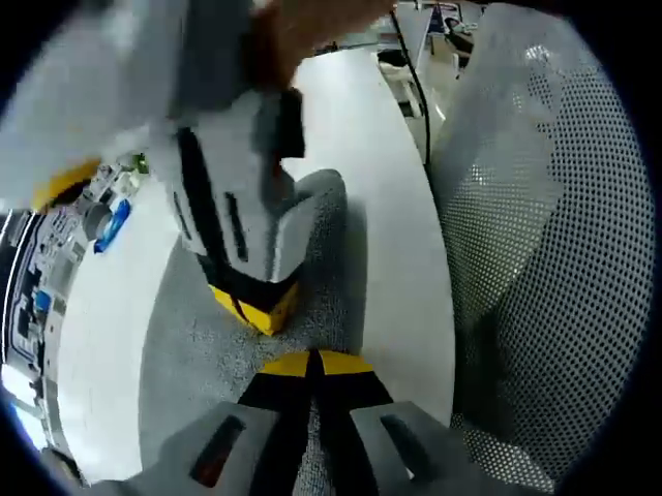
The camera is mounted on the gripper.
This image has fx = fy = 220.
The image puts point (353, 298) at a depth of 13.9 centimetres.
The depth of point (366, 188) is 18.8 centimetres.
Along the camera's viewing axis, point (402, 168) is 19.0 centimetres out.
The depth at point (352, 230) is 16.8 centimetres.
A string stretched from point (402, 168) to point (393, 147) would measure 4.2 centimetres.
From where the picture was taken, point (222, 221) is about 7.2 centimetres away.
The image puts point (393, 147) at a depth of 21.3 centimetres.
